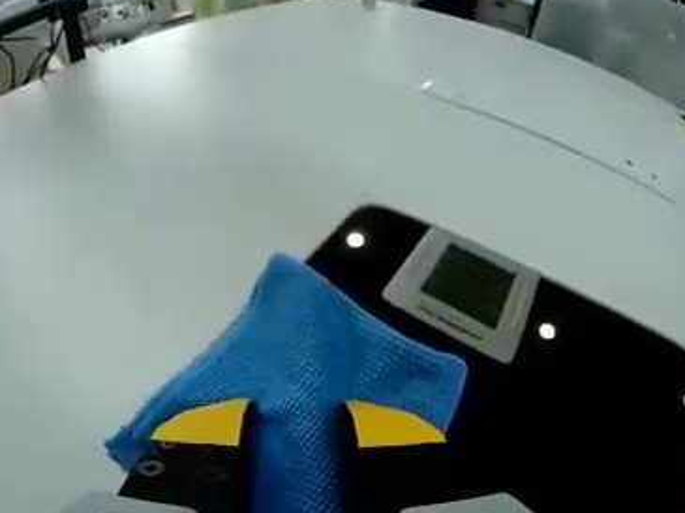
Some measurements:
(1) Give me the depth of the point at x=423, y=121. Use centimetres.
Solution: 33.6 centimetres
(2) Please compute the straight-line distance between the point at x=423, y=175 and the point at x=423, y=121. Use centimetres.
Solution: 9.3 centimetres
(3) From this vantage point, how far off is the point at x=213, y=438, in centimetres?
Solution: 9.0 centimetres
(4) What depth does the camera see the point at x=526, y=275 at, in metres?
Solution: 0.203 metres
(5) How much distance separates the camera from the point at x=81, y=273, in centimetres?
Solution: 17.4 centimetres
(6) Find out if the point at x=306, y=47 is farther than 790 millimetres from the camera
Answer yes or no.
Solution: no
